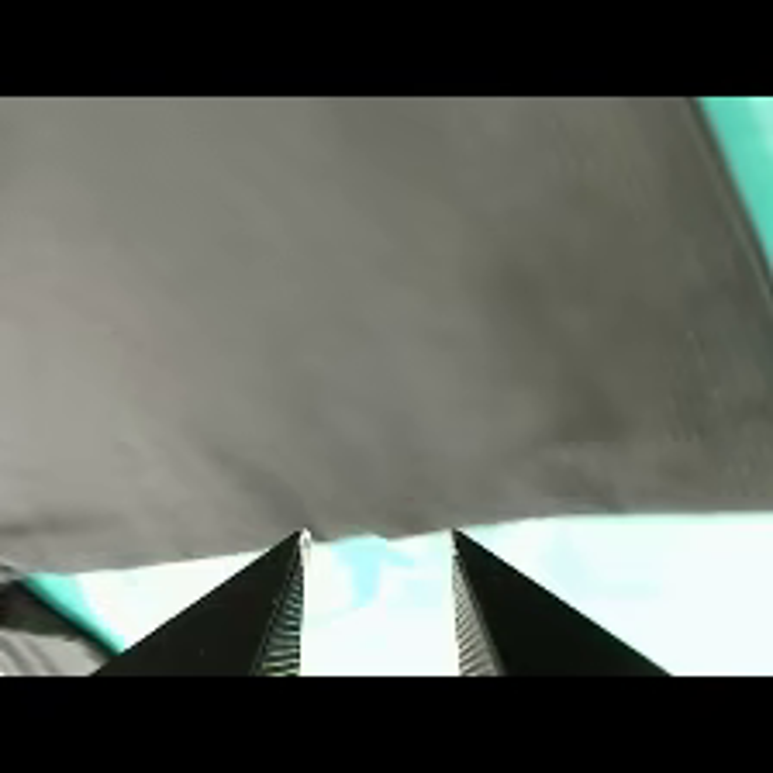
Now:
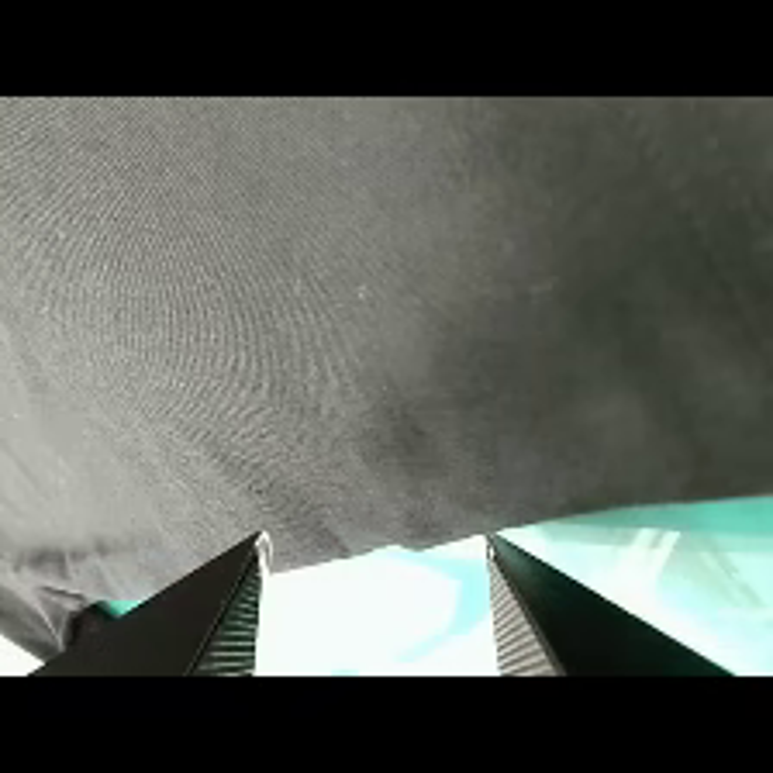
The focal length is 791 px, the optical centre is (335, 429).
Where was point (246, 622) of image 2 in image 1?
on the gripper
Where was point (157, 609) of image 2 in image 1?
on the gripper
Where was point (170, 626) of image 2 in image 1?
on the gripper
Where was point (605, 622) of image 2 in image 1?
on the gripper
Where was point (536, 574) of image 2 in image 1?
on the gripper
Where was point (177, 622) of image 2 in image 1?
on the gripper
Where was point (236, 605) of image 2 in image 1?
on the gripper
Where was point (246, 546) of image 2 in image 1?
on the gripper
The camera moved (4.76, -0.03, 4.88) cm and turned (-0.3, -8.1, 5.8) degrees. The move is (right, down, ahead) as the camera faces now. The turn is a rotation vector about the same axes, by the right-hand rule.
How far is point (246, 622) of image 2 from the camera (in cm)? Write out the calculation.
Same point in image 1: it moves with the camera, so can't triangulate
Estimated depth: about 14.7 cm
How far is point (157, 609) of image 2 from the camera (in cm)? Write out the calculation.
Same point in image 1: it moves with the camera, so can't triangulate
Estimated depth: about 12.8 cm
